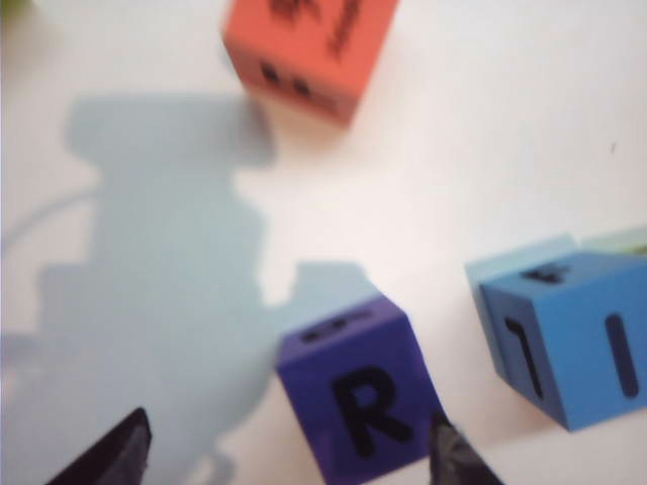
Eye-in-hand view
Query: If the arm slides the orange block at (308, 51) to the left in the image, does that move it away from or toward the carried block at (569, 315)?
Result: away from
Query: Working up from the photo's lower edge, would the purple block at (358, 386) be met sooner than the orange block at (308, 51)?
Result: yes
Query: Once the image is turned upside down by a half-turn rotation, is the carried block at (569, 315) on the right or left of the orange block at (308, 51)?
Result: left
